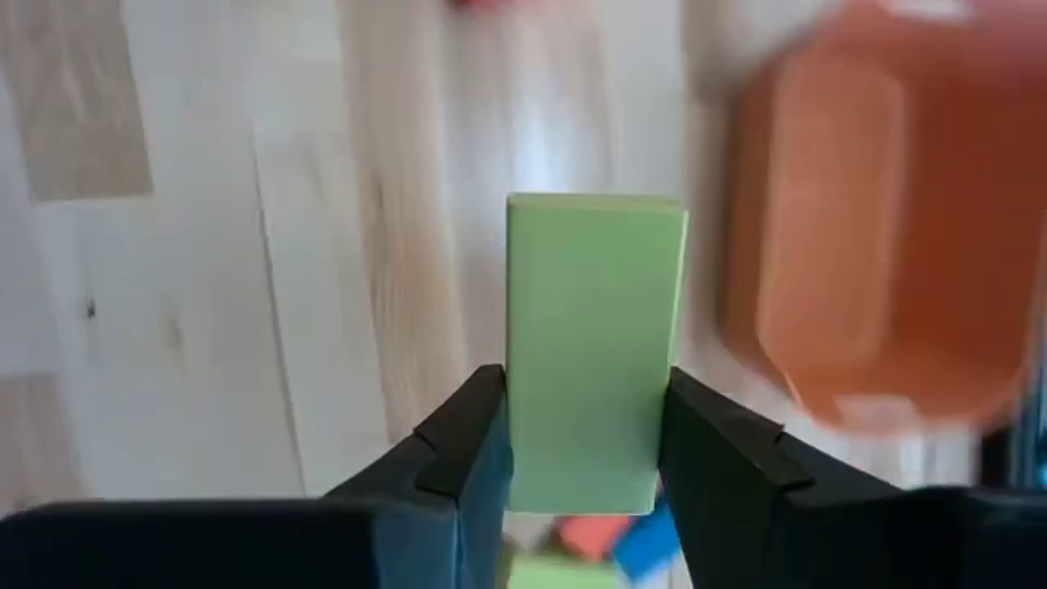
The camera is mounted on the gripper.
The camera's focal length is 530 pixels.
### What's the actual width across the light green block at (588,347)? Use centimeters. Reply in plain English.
Width-wise, the light green block at (588,347) comes in at 2.9 centimeters.

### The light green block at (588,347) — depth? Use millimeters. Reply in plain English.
The camera is separated from the light green block at (588,347) by 93 millimeters.

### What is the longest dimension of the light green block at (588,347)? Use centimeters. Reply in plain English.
Taking its longest dimension, the light green block at (588,347) measures about 6.2 centimeters.

